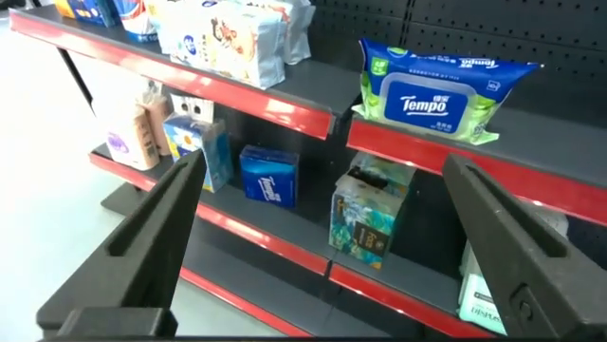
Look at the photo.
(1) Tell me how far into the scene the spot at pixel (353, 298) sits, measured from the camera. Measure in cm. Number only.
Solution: 110.7
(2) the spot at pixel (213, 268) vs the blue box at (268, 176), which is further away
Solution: spot at pixel (213, 268)
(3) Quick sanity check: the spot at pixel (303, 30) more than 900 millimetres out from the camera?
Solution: no
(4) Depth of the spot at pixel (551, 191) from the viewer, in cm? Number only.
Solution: 38.2
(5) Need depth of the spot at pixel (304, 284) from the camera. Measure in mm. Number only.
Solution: 1158
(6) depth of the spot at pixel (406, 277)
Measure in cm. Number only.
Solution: 72.4
